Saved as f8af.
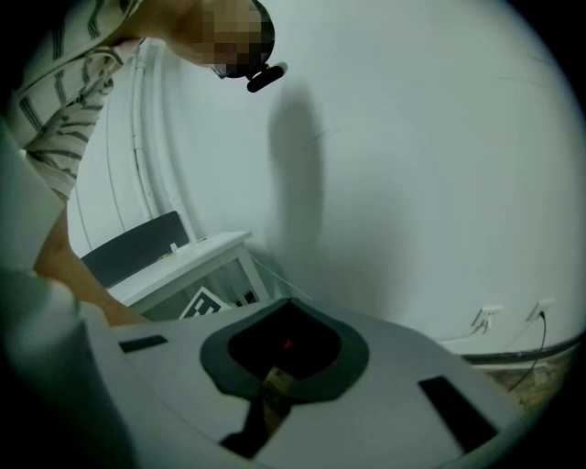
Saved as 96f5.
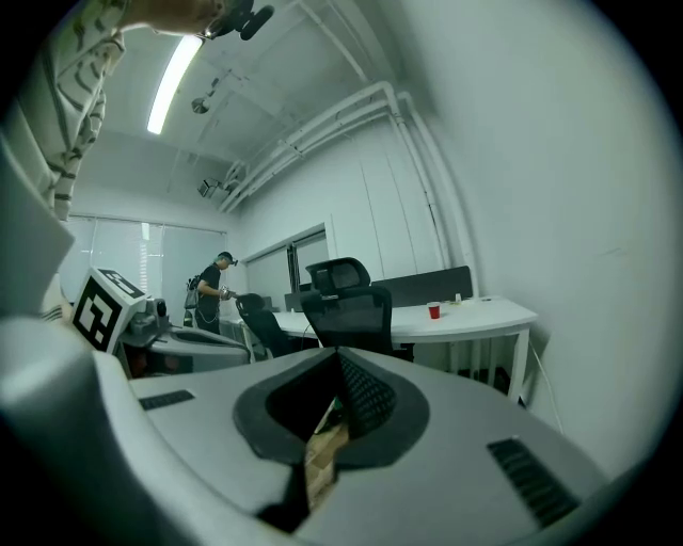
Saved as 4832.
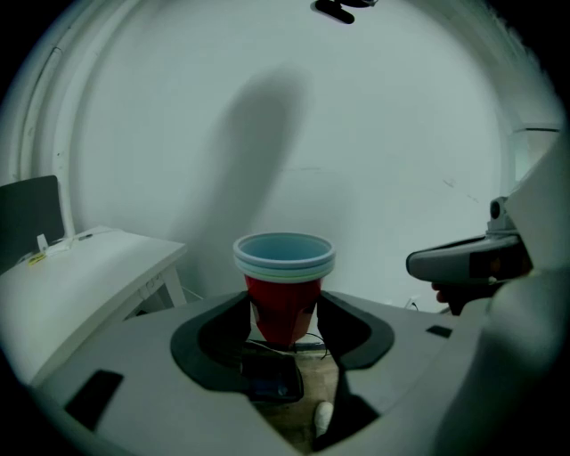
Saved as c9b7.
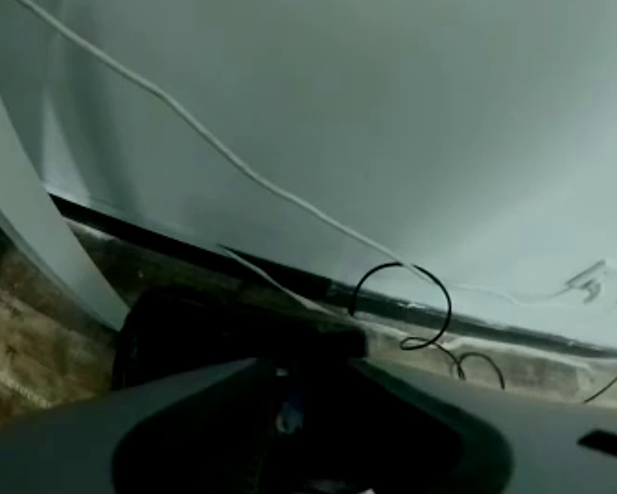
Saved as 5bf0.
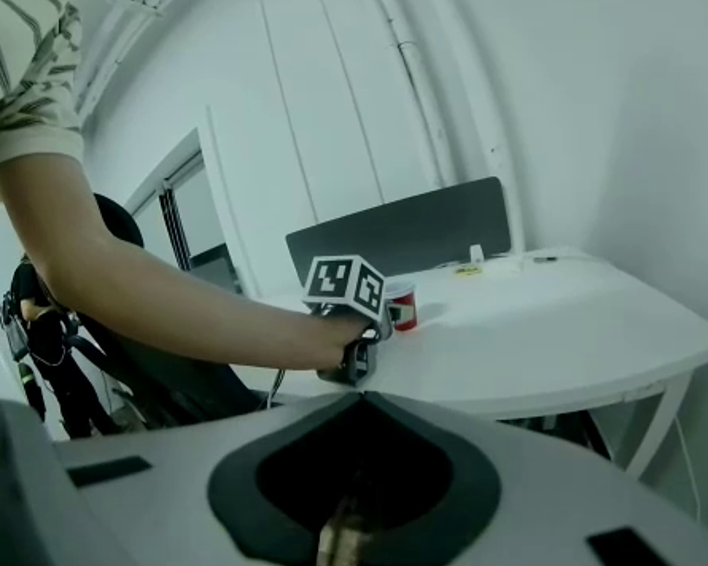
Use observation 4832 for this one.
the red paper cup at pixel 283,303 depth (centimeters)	7.3
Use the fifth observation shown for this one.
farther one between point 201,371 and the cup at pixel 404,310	cup at pixel 404,310
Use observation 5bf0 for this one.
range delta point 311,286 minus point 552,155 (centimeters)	-31.0
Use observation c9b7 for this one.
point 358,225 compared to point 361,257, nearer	point 358,225
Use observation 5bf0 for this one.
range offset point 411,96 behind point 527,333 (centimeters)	34.9
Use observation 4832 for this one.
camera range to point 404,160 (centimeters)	35.1
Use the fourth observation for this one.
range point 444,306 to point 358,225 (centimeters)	34.4
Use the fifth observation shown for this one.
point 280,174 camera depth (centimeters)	102.1
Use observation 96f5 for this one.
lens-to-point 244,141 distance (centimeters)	205.2
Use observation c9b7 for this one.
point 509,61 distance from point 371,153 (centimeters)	16.9
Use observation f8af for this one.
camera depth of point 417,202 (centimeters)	25.0
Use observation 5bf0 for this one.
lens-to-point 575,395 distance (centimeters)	18.7
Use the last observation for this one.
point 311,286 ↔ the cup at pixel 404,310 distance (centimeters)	17.7
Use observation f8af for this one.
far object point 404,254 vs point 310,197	point 310,197
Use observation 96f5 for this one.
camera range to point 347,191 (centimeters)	171.2
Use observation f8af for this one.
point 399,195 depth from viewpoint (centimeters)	27.3
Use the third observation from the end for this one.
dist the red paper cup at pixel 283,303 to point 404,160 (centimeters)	57.5
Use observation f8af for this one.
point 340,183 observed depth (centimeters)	35.7
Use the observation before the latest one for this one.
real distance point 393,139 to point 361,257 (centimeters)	24.1
